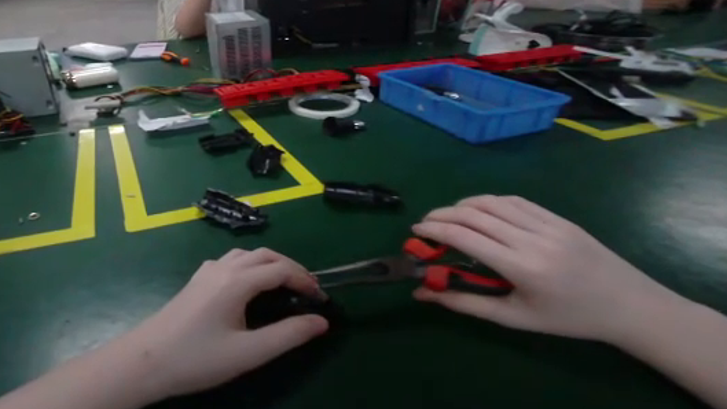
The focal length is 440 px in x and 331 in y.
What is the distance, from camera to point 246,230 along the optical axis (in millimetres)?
398

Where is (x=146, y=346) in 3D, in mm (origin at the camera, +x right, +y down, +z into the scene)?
(-116, 102, 252)

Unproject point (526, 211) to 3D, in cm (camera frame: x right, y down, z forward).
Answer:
(9.6, 0.1, 33.8)

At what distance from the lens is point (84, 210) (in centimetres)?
39.6

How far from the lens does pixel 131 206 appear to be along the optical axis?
0.41 metres

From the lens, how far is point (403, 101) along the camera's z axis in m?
0.64

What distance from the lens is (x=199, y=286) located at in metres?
0.28

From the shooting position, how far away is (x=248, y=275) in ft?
0.98

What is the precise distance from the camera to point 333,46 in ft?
3.10

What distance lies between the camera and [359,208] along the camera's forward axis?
440mm

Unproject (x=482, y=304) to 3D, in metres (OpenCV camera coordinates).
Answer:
(0.063, 0.074, 0.339)

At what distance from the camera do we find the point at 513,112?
0.58 metres
